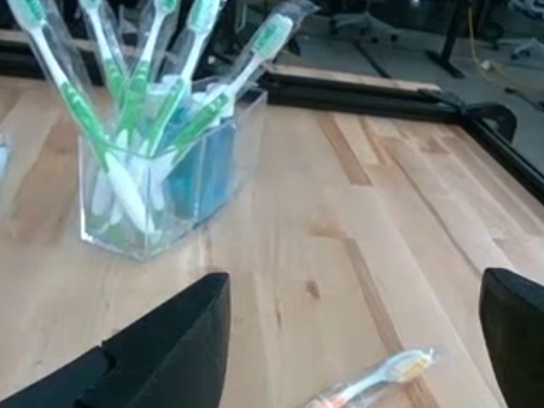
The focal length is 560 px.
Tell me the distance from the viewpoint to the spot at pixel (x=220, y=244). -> 0.422 m
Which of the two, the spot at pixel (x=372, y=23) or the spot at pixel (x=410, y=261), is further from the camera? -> The spot at pixel (x=372, y=23)
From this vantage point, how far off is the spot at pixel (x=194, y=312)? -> 0.088 m
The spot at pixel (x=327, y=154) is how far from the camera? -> 0.599 m
